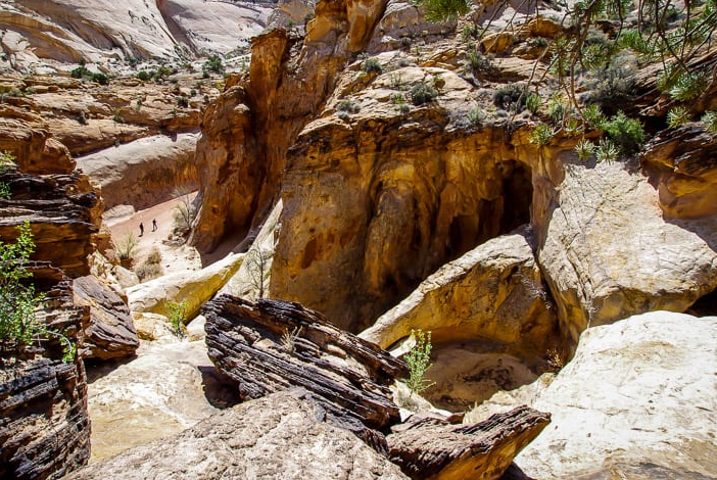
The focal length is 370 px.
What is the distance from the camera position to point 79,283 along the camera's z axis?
5.69 meters

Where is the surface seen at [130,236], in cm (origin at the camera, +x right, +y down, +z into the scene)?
(-1167, -20, 1789)

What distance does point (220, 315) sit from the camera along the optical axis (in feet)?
18.7

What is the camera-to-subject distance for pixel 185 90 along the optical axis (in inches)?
1202

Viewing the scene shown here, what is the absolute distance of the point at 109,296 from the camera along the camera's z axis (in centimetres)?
628

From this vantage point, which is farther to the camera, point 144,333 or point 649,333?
point 144,333

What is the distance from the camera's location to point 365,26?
16.1m

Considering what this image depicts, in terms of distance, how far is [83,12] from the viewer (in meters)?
38.2

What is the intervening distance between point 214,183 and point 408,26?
40.3ft

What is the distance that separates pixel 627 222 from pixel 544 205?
1869mm

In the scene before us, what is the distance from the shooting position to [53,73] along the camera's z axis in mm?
28316

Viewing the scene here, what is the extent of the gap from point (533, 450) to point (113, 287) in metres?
7.24

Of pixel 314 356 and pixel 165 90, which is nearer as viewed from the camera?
pixel 314 356

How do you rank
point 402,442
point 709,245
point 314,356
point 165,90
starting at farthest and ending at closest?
point 165,90 > point 709,245 > point 314,356 > point 402,442

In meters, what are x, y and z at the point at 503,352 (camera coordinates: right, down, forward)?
(2.94, 2.31, 8.03)

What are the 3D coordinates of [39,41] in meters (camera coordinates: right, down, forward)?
(-30.34, -18.84, 31.59)

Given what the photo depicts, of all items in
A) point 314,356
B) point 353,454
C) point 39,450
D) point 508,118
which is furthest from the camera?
point 508,118

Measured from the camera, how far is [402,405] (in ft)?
19.9

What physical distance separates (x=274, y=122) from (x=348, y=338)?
16.2m

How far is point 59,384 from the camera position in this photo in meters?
3.27

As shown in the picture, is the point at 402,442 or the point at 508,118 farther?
the point at 508,118

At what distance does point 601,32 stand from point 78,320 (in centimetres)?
1445

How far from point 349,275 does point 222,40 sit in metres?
59.9
